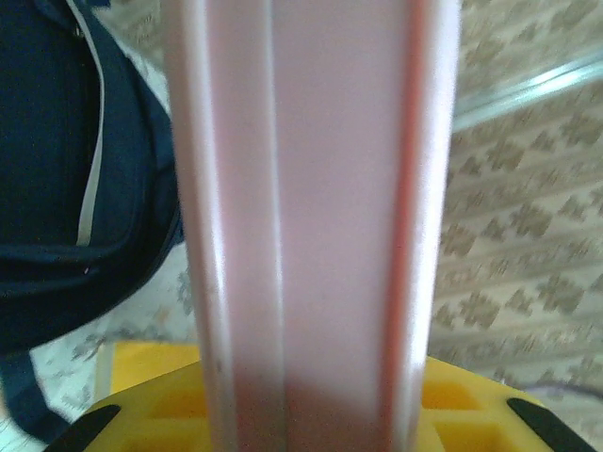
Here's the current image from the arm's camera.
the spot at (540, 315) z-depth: 65cm
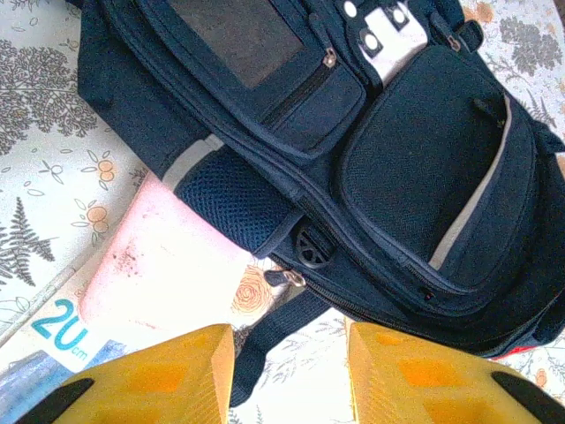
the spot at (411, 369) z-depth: 7cm
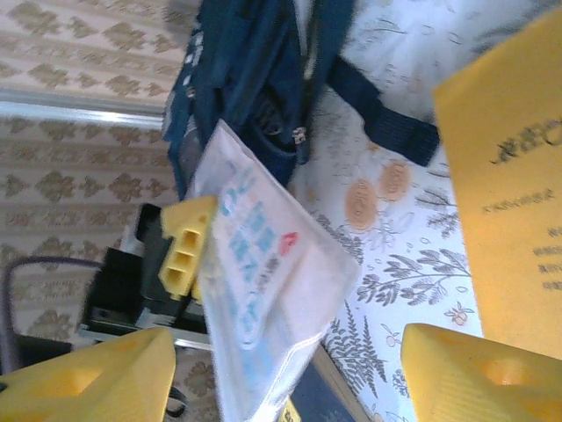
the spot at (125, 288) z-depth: 22cm
